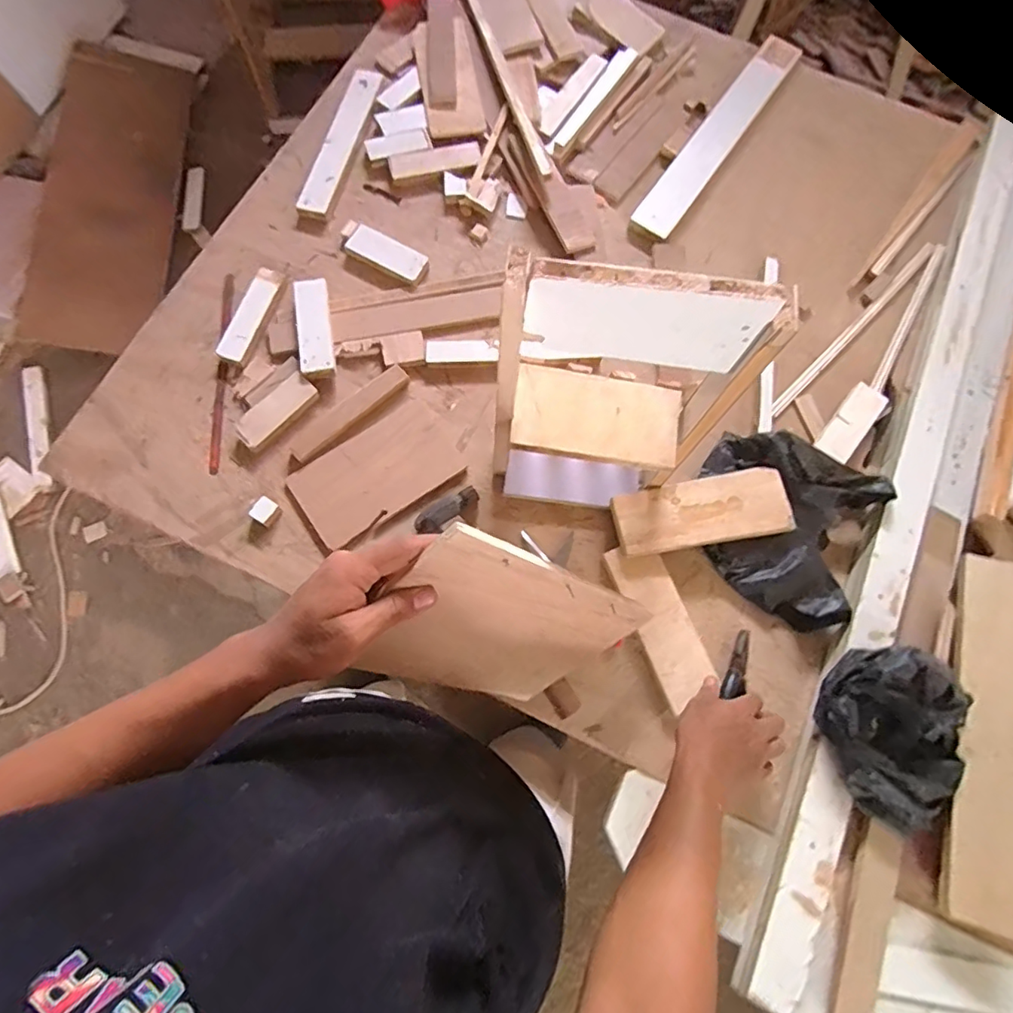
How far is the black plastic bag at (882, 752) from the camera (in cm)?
61.0
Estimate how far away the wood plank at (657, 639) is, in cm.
67.8
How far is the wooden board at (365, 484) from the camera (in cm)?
73.0
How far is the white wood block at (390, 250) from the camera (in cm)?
81.3
